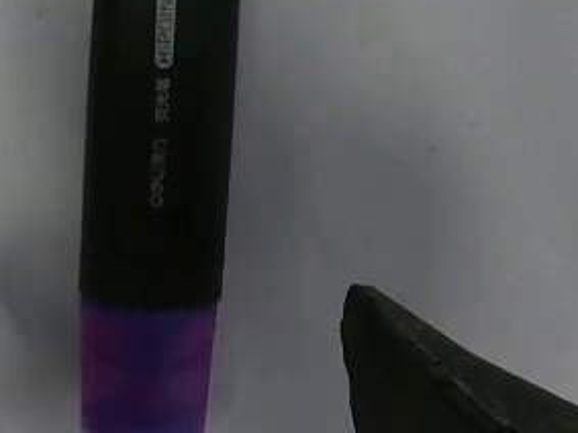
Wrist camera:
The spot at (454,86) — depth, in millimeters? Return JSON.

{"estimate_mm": 154}

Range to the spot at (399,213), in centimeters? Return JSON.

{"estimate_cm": 16.3}

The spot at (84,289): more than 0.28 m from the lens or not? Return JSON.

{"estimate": false}

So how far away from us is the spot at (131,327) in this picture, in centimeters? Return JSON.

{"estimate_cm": 14.7}

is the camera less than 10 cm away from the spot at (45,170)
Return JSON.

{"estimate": false}

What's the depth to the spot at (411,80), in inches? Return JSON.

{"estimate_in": 6.0}

